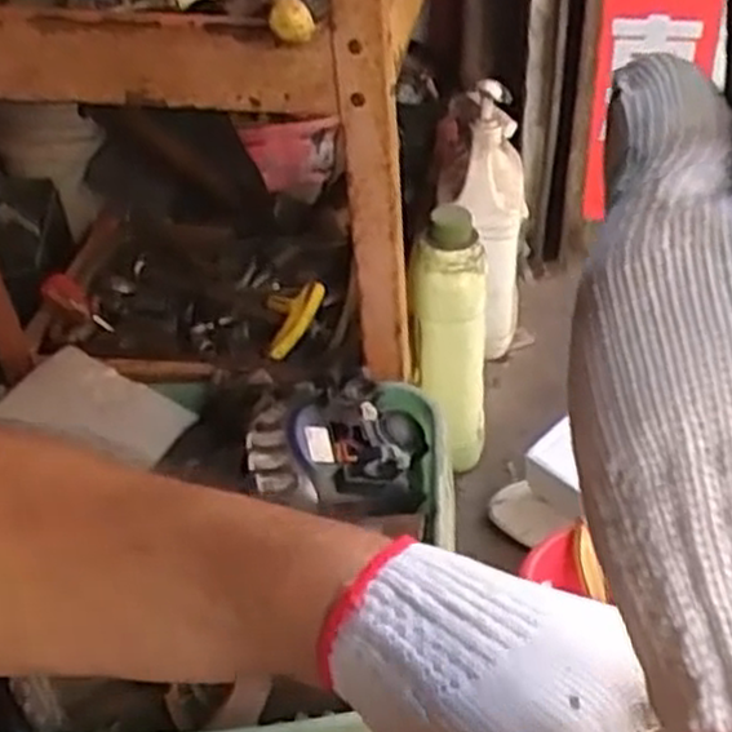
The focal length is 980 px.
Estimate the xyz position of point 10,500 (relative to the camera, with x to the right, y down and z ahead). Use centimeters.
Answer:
(-10.9, 4.2, 31.3)

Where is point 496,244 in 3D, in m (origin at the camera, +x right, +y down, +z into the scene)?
(0.138, -0.128, 1.030)

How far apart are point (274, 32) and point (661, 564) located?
0.577 metres

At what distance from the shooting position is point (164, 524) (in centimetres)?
29.0

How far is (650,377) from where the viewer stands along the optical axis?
13.0 centimetres

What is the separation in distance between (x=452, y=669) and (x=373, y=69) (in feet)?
1.693

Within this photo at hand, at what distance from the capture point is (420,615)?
0.812 feet

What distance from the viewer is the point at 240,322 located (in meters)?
0.961

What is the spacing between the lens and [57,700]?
26.49 inches

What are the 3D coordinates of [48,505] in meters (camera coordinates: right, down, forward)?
(-0.096, 0.043, 0.308)

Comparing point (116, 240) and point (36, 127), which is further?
point (36, 127)

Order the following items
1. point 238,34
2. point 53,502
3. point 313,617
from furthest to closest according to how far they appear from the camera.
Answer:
point 238,34, point 53,502, point 313,617

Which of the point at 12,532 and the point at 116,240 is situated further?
the point at 116,240

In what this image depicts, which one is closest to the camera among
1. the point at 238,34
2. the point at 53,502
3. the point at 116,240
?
the point at 53,502

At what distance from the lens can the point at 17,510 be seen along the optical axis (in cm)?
31.1

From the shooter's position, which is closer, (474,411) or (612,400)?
(612,400)

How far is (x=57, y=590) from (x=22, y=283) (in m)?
0.806

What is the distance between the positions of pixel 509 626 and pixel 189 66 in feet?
1.796

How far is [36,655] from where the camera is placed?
321 millimetres

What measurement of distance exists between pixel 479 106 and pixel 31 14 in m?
0.508

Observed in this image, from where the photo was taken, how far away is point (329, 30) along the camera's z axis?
67.3 cm

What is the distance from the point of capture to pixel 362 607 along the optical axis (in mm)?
251
